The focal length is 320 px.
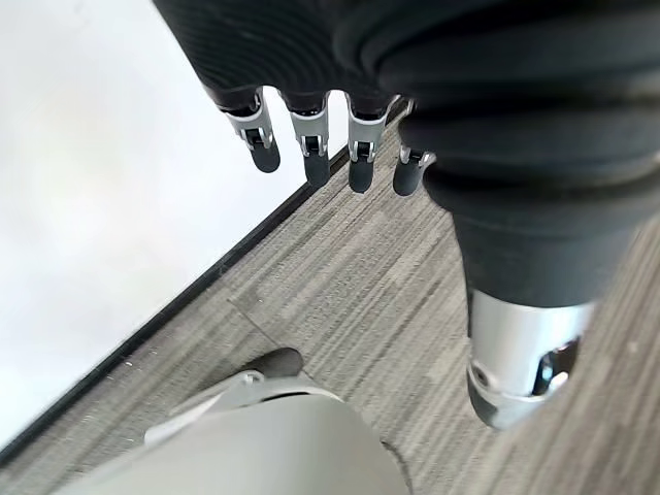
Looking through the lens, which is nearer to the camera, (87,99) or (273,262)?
(87,99)

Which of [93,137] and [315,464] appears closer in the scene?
[315,464]

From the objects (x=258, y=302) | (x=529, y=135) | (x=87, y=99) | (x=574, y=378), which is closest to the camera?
(x=529, y=135)

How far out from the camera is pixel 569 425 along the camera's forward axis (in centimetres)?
70.7

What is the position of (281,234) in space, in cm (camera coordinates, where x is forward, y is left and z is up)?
(64.6, 11.4, 6.3)

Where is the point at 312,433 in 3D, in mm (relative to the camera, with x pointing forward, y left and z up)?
(178, 14, -92)

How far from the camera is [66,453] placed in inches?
19.22

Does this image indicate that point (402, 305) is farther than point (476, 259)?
Yes

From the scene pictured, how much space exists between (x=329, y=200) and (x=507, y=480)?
66.7cm

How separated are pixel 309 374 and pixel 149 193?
39.4 cm

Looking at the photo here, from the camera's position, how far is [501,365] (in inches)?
3.24

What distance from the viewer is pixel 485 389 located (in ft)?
0.296

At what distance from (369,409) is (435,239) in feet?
1.267

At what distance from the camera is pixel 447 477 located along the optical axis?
609 millimetres

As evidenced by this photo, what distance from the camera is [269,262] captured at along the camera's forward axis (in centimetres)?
62.8

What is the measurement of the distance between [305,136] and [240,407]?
0.175m

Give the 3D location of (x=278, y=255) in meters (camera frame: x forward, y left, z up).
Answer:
(0.636, 0.116, 0.021)

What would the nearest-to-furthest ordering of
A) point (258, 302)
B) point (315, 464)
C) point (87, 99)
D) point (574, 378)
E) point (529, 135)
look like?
point (529, 135) → point (315, 464) → point (87, 99) → point (258, 302) → point (574, 378)

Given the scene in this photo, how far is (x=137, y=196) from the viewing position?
388 mm

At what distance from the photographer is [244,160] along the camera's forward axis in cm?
48.6

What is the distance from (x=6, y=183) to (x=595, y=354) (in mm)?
1065

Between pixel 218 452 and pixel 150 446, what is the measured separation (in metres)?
0.056

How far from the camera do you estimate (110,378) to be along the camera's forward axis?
0.524 metres
